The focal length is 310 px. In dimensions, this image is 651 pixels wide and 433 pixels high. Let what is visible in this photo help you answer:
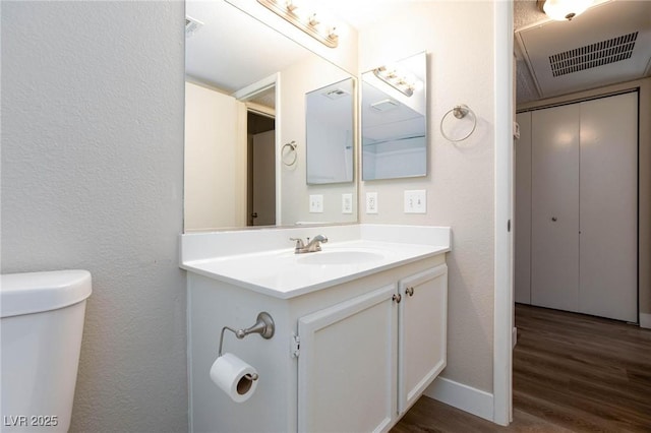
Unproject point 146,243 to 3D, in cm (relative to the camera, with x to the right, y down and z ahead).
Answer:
(-58, 9, 100)

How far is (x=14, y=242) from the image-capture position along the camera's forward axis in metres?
0.78

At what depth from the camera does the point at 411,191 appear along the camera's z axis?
1.66m

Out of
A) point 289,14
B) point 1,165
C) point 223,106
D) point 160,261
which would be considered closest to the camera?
point 1,165

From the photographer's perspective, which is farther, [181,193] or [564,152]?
[564,152]

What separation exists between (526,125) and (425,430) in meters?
2.97

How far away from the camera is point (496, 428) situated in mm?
1375

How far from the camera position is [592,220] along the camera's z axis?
2.77m

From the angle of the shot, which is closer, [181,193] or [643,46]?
[181,193]

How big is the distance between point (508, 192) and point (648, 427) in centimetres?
121

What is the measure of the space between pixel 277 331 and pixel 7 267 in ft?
2.27

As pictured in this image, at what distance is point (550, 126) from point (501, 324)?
8.08ft

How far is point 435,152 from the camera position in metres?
1.59

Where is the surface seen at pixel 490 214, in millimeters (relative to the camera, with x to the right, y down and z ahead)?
(754, -7, 1413)

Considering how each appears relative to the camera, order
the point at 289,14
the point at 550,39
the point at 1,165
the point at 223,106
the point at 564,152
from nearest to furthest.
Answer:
the point at 1,165
the point at 223,106
the point at 289,14
the point at 550,39
the point at 564,152

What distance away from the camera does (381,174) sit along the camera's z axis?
178cm

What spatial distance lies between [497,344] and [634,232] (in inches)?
86.4

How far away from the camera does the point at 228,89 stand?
1.28m

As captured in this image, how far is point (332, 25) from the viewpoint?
170cm

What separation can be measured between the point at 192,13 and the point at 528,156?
3162mm

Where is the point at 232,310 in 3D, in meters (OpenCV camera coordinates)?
(-0.27, 0.27, 0.90)

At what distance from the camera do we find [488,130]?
1410 mm

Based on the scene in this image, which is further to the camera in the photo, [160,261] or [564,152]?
[564,152]
